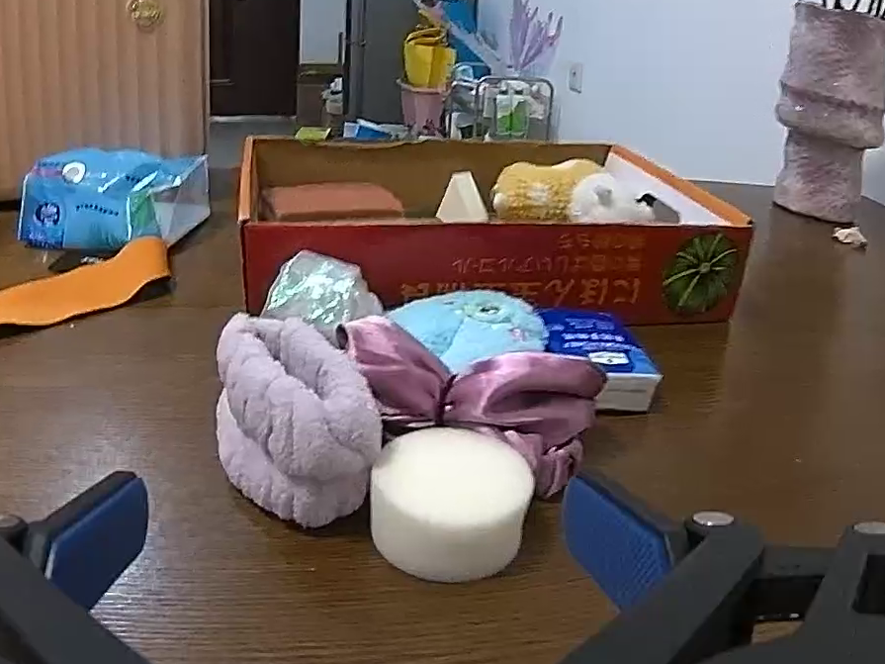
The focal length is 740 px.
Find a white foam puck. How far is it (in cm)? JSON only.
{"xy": [450, 506], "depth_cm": 24.7}
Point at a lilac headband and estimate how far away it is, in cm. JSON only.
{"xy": [292, 420], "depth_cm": 26.0}
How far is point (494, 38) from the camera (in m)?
2.754
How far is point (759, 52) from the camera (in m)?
1.123
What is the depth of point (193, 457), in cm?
31.4
